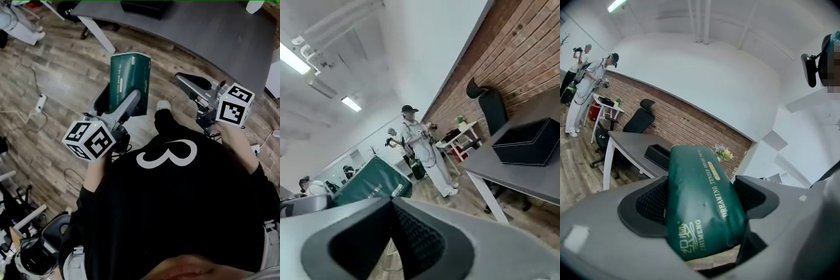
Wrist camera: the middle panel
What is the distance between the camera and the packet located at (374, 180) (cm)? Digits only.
16.9
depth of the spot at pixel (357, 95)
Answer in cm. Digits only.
366.5
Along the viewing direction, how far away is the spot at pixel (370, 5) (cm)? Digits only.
126.3
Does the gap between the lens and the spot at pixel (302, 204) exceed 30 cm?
no
